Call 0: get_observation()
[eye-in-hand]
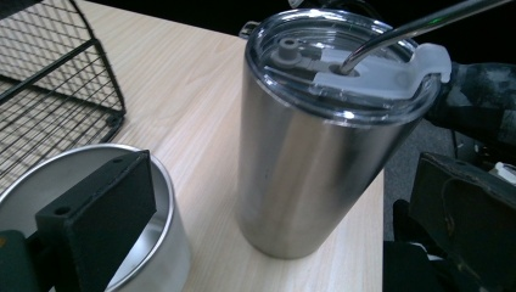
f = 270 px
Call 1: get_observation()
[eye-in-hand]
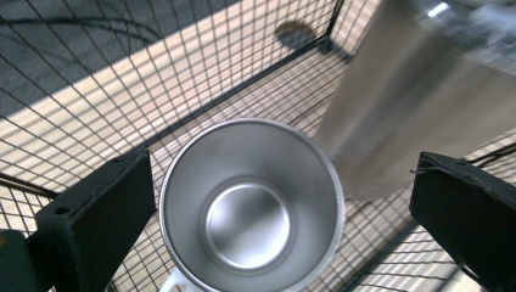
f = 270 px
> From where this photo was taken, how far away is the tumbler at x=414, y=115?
Roughly 12.1 cm from the viewpoint.
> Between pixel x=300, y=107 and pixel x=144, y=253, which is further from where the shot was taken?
Pixel x=300, y=107 is deeper.
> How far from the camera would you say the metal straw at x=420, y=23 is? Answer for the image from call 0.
I'd say 9.7 cm.
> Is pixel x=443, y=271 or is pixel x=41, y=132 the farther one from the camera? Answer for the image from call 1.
Pixel x=41, y=132.
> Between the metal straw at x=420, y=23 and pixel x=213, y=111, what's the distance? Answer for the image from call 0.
Estimated: 25.7 cm.
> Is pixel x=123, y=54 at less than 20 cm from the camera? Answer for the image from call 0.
no
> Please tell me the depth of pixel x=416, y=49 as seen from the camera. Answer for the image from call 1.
The camera is 10.2 cm from pixel x=416, y=49.
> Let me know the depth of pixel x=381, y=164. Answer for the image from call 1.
Roughly 16.4 cm.
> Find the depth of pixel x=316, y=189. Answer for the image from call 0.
About 13.8 cm from the camera.
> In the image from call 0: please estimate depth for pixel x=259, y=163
Depth: 14.5 cm.
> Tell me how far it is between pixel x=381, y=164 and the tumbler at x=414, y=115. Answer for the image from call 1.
The distance is about 5.1 cm.
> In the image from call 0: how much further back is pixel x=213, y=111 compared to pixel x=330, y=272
It's 11.2 cm farther away.
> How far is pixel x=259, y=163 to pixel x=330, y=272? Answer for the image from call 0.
My estimate is 13.1 cm.
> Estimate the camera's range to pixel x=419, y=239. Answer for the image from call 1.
Around 22.9 cm.
